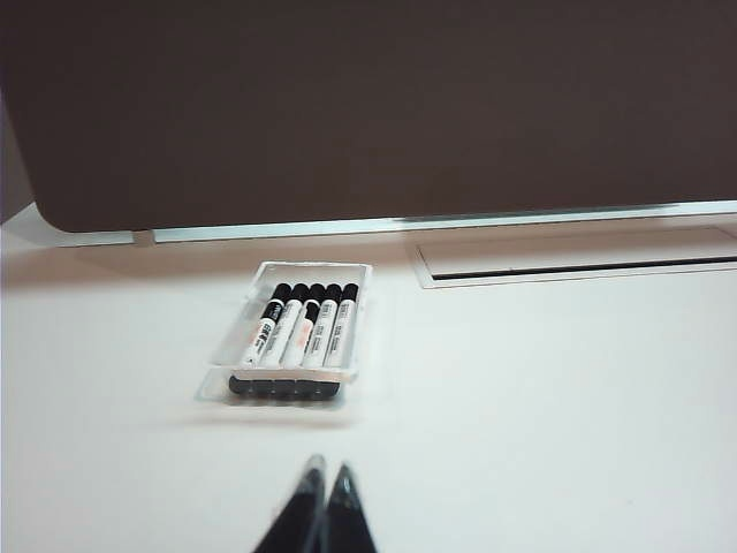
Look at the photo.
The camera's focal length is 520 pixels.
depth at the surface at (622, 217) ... 682 mm
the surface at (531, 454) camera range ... 316 mm
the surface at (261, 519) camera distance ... 276 mm
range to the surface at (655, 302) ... 481 mm
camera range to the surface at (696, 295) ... 494 mm
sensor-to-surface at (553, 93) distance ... 568 mm
